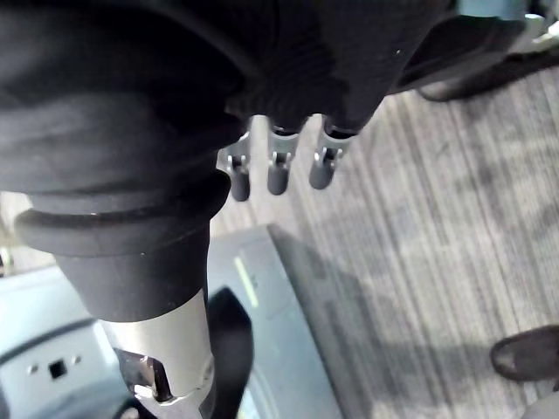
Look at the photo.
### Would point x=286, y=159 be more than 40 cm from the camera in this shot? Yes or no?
No

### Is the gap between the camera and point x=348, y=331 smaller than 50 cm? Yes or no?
No

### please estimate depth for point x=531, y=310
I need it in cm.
Around 49.8 cm

